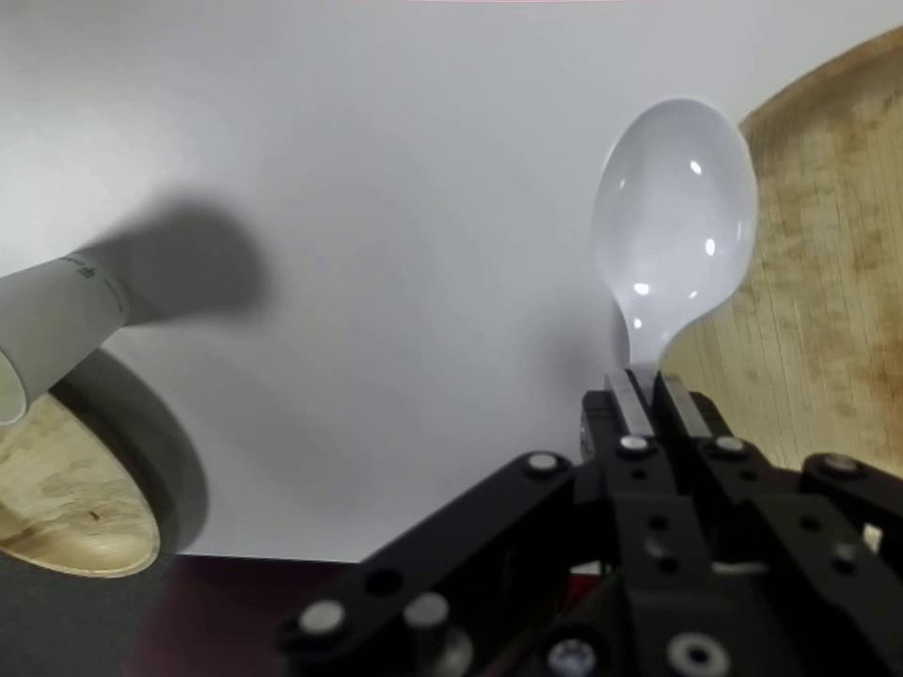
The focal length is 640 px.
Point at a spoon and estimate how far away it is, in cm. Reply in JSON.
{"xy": [674, 205], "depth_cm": 16.5}
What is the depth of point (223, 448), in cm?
46.6
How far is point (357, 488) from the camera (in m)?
0.45
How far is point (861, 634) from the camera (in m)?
0.07
